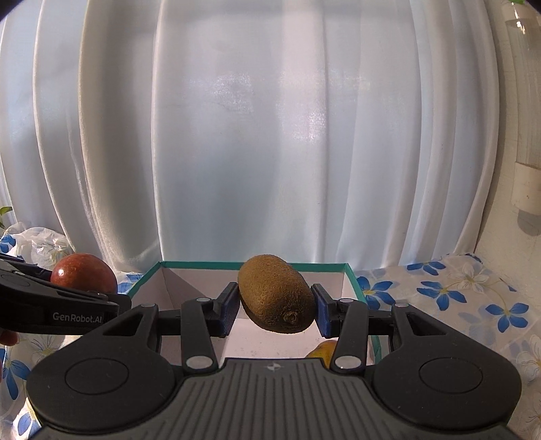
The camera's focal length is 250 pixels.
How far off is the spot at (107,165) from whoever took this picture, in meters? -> Around 0.376 meters.
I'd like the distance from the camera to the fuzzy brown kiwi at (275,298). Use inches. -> It's roughly 4.4 inches from the lens.
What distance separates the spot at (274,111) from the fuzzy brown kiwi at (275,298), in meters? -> 0.339 meters
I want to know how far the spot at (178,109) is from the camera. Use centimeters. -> It's about 34.7 centimeters away.
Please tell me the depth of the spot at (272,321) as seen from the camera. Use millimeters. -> It's roughly 110 millimeters from the lens.
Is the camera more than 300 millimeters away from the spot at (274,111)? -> Yes
